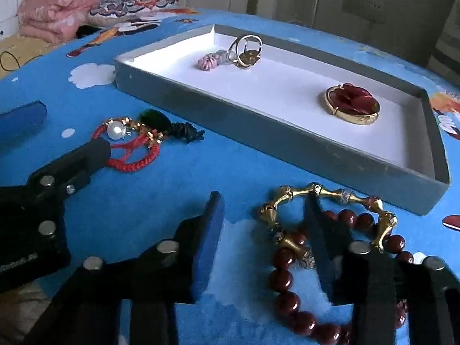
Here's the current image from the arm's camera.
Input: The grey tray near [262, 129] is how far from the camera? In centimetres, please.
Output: Roughly 17 centimetres.
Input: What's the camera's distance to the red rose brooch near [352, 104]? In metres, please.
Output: Close to 0.22 metres.
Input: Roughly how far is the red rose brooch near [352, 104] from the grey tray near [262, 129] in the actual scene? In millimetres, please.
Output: 103 millimetres or so.
